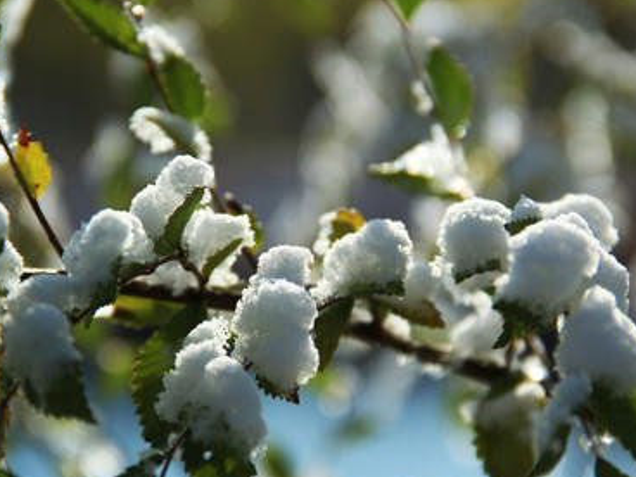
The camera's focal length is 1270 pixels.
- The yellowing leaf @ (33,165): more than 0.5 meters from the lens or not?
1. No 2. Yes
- 1. No
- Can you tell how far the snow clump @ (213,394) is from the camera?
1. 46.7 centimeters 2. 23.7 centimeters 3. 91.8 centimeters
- 2. 23.7 centimeters
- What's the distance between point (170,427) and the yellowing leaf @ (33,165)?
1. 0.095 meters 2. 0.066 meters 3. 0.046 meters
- 2. 0.066 meters
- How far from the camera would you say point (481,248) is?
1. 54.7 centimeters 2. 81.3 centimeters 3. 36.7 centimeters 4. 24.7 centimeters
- 4. 24.7 centimeters
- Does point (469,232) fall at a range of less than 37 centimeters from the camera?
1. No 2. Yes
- 2. Yes
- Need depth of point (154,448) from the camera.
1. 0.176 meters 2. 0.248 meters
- 2. 0.248 meters
